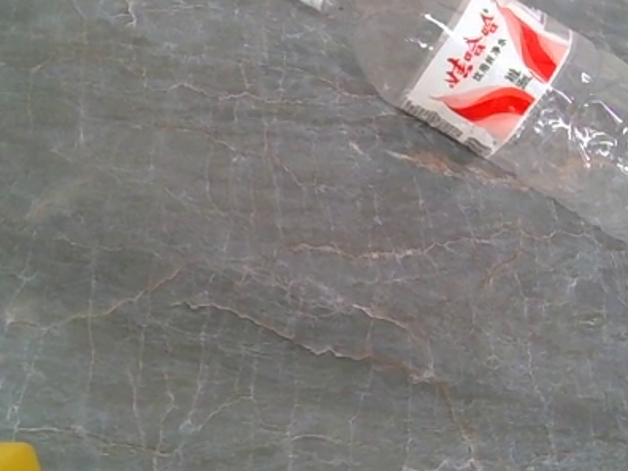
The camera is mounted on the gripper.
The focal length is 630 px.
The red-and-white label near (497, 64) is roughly 1.8 inches across.
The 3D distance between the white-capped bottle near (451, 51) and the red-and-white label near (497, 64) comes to 0.8 inches.
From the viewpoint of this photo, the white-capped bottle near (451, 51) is 10.0 inches away.
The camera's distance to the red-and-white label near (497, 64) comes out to 9.9 inches.
